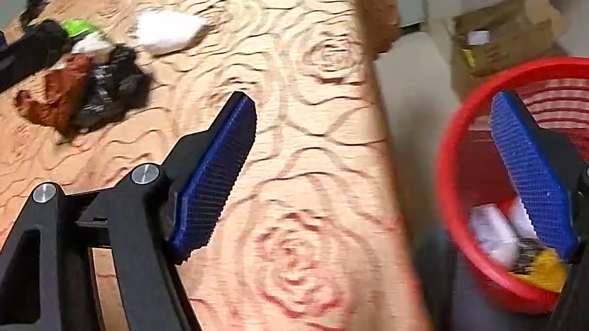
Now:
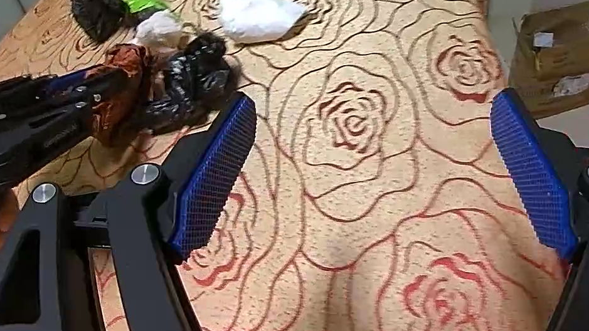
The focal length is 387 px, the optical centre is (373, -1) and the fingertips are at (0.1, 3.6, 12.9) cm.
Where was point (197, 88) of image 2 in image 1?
[116, 90]
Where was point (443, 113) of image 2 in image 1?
[305, 95]
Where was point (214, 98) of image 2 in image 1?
[129, 97]
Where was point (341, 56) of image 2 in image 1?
[231, 57]
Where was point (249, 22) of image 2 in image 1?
[160, 36]
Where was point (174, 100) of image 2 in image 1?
[100, 101]
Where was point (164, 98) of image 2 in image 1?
[93, 100]
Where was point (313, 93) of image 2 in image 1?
[206, 87]
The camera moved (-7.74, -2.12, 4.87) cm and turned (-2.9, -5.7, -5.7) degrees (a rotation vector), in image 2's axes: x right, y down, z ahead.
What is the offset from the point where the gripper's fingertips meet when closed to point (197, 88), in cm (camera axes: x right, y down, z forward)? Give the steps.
In image 1: (116, 90)
Lens distortion: too large to triangulate
Depth by eye ~ 26.0 cm
Right of the camera ~ -13.0 cm
Down from the camera ~ 6.6 cm
Offset = (right, down, depth) - fingertips = (-13.0, 6.6, 26.0) - (0.1, 3.6, 12.9) = (-13.1, 3.0, 13.1) cm
Between the fingers? no
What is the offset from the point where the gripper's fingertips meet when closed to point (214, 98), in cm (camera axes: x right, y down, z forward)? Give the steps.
In image 1: (129, 97)
Lens distortion: too large to triangulate
Depth by eye ~ 26.3 cm
Right of the camera ~ -11.8 cm
Down from the camera ~ 7.4 cm
Offset = (right, down, depth) - fingertips = (-11.8, 7.4, 26.3) - (0.1, 3.6, 12.9) = (-11.9, 3.8, 13.4) cm
Between the fingers? no
